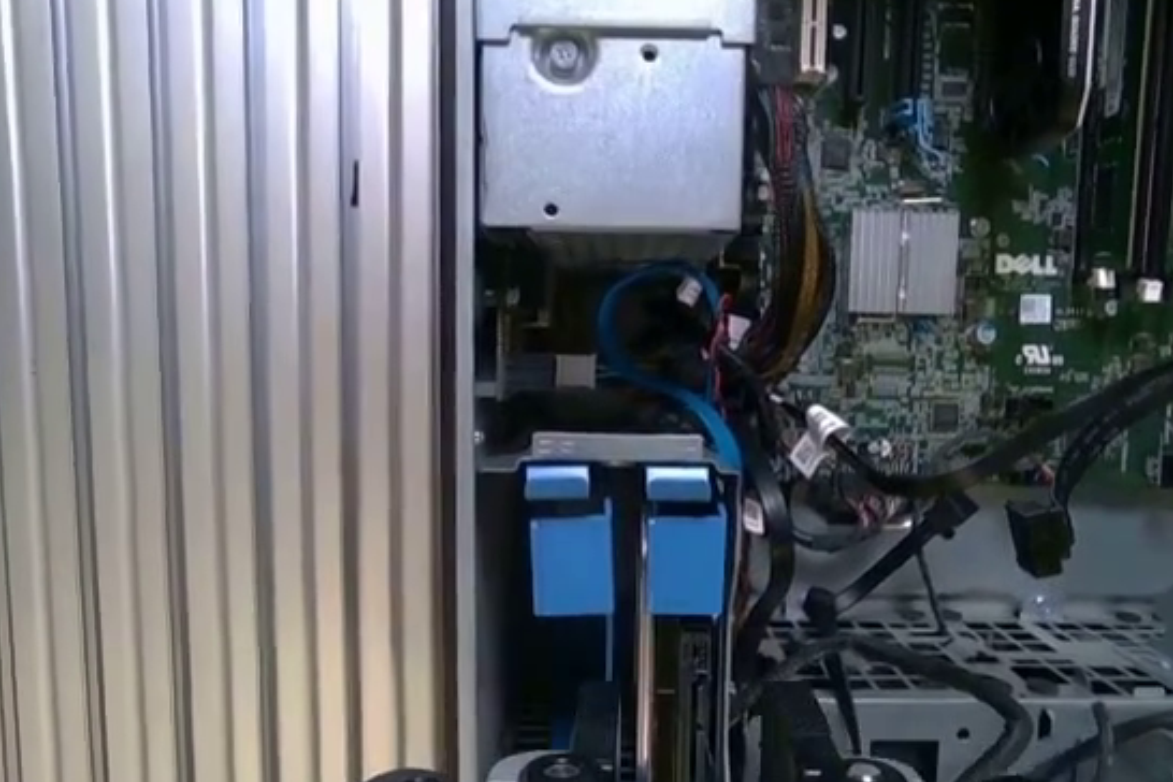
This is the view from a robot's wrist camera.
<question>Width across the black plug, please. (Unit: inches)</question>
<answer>about 0.5 inches</answer>
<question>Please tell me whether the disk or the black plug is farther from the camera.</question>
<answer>the disk</answer>
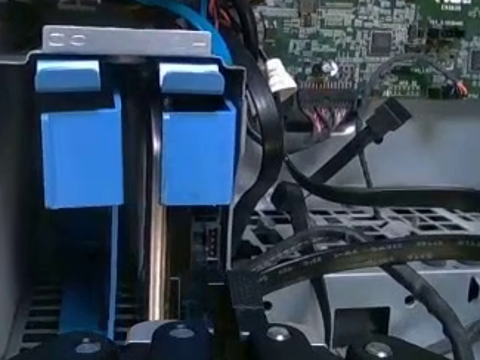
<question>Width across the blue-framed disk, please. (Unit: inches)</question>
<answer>about 0.8 inches</answer>
